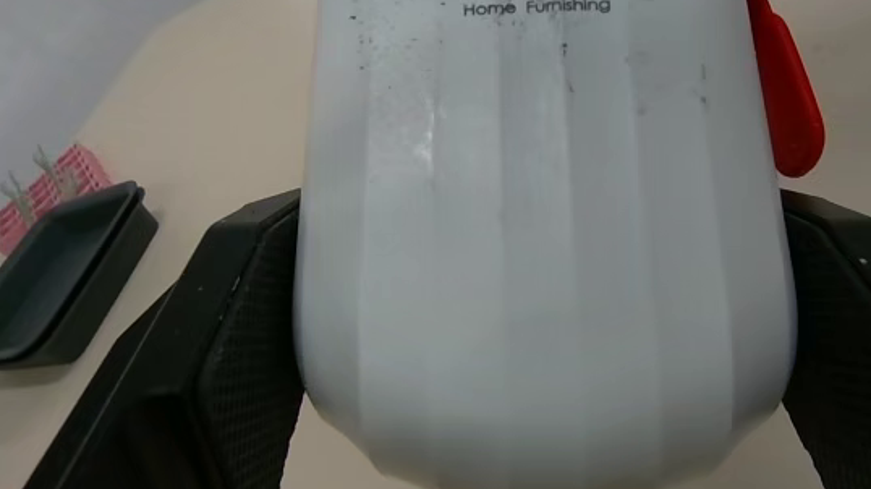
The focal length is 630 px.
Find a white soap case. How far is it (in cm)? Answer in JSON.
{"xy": [538, 237], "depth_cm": 6.9}
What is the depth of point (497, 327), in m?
0.067
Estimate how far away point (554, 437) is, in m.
0.065
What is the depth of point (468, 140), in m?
0.074
